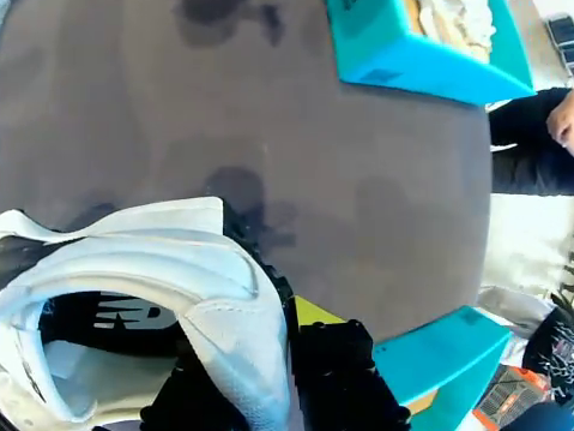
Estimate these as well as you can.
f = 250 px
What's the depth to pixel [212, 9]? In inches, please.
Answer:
9
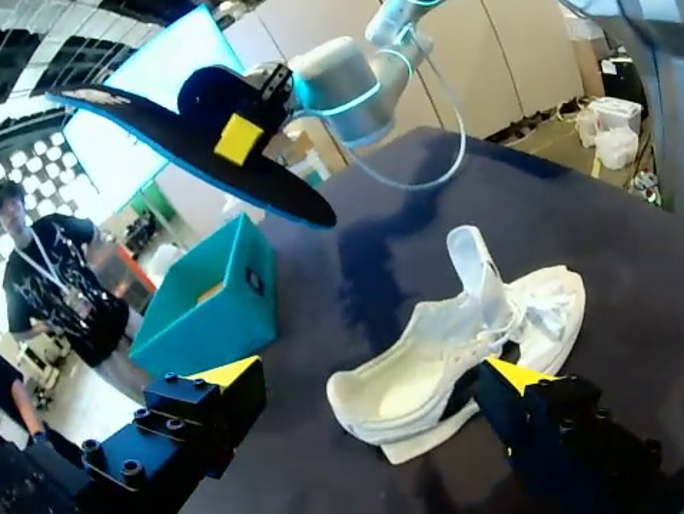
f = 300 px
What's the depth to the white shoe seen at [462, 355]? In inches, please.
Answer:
8
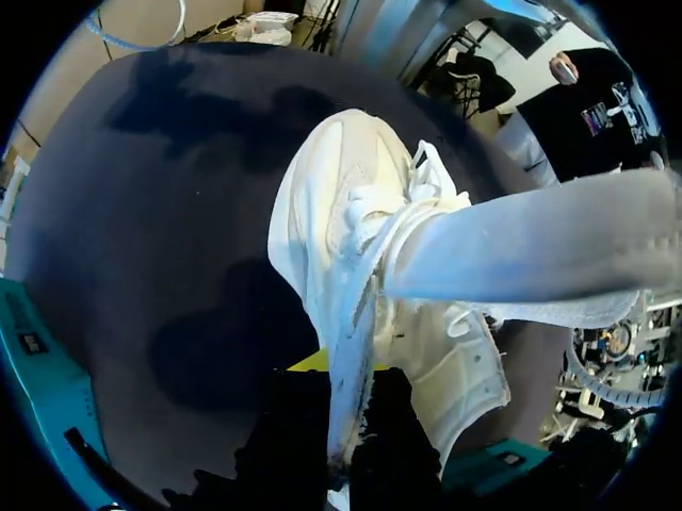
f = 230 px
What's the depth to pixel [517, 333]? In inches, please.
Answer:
12
